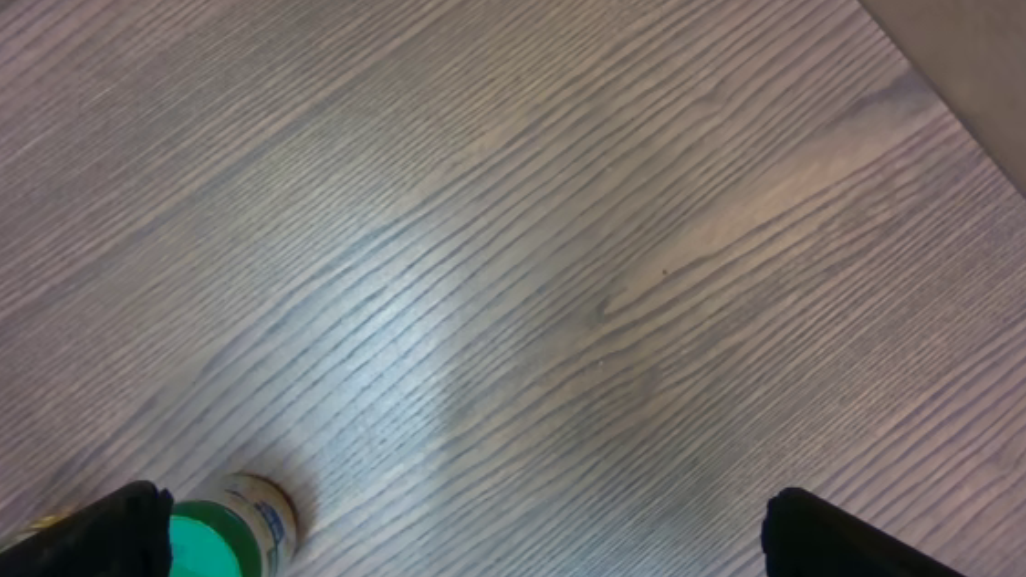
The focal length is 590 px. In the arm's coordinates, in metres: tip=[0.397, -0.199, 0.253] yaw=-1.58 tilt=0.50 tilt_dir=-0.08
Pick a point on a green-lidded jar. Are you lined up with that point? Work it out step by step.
Green-lidded jar: at (234, 526)
Where the gripper would land: (467, 388)
Offset right in the picture ≈ -0.108 m
Offset up in the picture ≈ -0.059 m
Picture right, in the arm's axes = (cos(yaw), sin(yaw)) = (cos(-1.58), sin(-1.58)) = (-0.009, -1.000)
Picture up, in the arm's axes = (-sin(yaw), cos(yaw)) = (1.000, -0.009)
Move = offset right × picture right + offset up × picture up = -0.108 × (-0.009, -1.000) + (-0.059) × (1.000, -0.009) = (-0.058, 0.109) m
Target = tip + move = (0.397, -0.199) + (-0.058, 0.109) = (0.339, -0.090) m
Length of the move = √((-0.058)² + 0.109²) = 0.123 m
Lined up (within 0.02 m)? 0.123 ≥ 0.02, so no
